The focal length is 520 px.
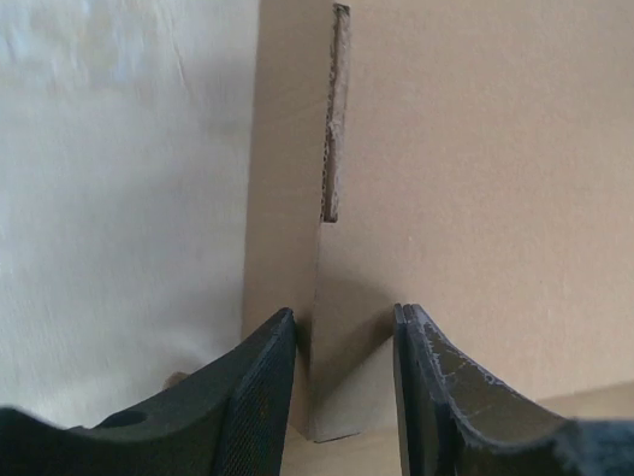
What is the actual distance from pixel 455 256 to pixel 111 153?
116 mm

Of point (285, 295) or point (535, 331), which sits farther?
point (535, 331)

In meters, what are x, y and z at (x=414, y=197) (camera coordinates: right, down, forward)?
(0.030, -0.012, 0.156)

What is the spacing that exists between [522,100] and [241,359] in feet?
0.44

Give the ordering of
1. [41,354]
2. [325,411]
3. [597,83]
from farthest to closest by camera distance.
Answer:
1. [597,83]
2. [41,354]
3. [325,411]

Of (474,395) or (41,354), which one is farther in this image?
(41,354)

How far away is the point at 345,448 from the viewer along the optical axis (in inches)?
7.91

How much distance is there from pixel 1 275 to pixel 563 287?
0.19 m

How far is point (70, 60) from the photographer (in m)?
0.17

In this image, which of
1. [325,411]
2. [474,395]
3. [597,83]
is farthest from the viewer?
[597,83]

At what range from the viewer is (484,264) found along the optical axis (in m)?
0.17

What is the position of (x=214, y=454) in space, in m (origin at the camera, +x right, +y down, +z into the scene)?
(-0.014, 0.030, 0.074)

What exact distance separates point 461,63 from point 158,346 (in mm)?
139

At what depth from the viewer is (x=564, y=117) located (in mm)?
185

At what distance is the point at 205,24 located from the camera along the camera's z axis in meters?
0.18

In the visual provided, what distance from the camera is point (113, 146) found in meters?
0.17

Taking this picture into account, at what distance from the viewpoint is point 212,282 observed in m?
0.19

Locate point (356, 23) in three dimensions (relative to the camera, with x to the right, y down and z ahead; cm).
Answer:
(1.1, -6.0, 14.3)

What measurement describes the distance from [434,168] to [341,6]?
0.179 ft

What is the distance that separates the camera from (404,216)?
15.4 cm

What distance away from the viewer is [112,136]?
174 millimetres

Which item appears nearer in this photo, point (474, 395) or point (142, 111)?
point (474, 395)

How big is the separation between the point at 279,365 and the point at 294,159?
6.6 centimetres
